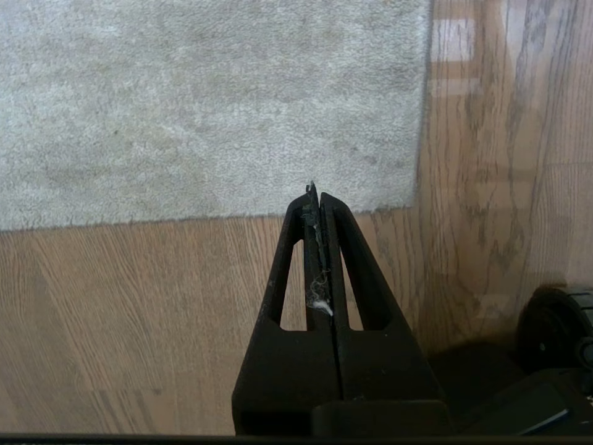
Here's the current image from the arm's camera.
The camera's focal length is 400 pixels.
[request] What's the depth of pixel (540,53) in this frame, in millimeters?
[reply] Roughly 422 millimeters.
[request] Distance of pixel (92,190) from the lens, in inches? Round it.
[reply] Looks like 18 inches.
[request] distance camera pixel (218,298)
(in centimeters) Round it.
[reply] Roughly 54 centimeters.
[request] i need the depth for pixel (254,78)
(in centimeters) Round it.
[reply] Around 42 centimeters.
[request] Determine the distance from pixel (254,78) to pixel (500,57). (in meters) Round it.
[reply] ~0.26 meters
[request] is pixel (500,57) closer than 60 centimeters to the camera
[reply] Yes.
